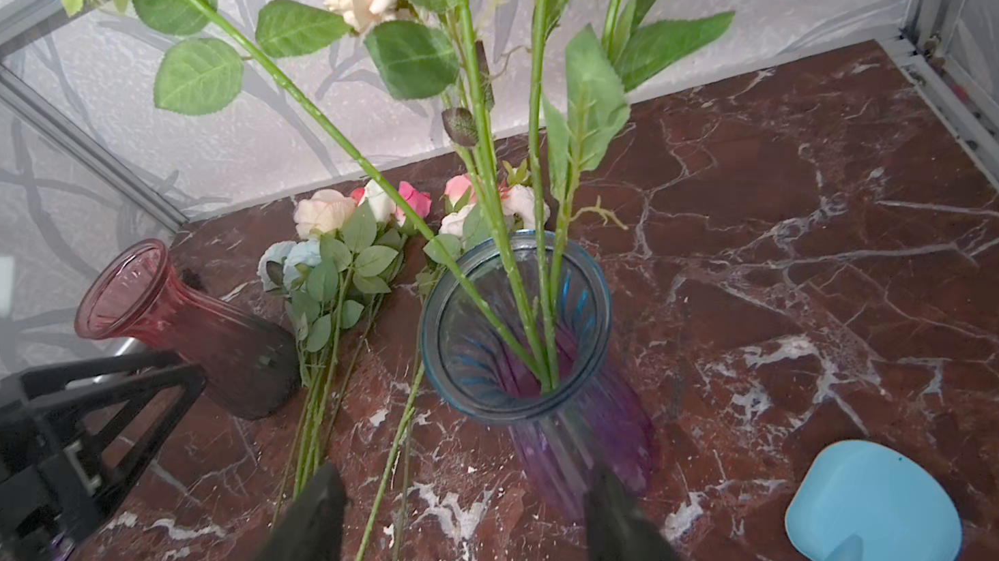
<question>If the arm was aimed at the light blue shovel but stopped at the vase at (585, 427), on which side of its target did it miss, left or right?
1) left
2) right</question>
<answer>1)</answer>
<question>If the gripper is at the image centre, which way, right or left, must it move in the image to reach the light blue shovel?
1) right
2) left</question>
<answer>1)</answer>
